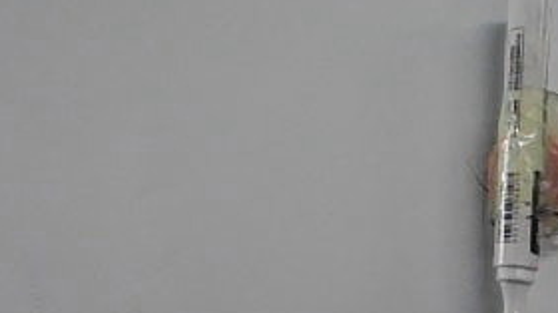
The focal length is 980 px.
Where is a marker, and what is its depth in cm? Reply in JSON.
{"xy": [523, 118], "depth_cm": 34.1}
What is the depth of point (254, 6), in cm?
37.7
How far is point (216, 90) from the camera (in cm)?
36.4
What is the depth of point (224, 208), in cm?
34.6
